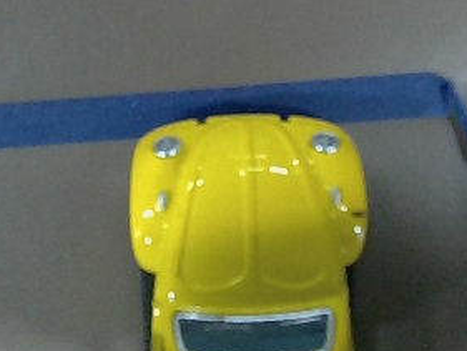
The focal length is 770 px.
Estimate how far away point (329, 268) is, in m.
0.149
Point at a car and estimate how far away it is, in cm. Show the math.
Location: (248, 205)
Opposite edges: (148, 316), (349, 316)
Size in pixels = 349 − 148 = 201 px
True size ≈ 3.9 cm
Depth = focal length × true size / size in pixels = 770 × 3.9 / 201 = 14.9 cm
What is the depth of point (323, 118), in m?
0.175
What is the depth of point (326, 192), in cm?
15.3
